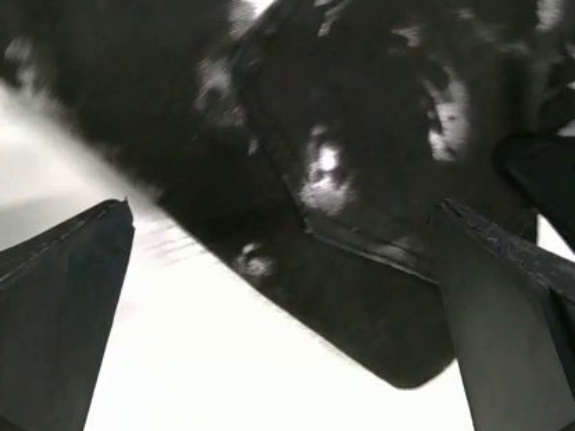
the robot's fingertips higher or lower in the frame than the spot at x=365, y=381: higher
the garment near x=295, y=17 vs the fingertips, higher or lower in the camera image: higher
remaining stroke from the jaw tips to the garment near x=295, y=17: 99 mm
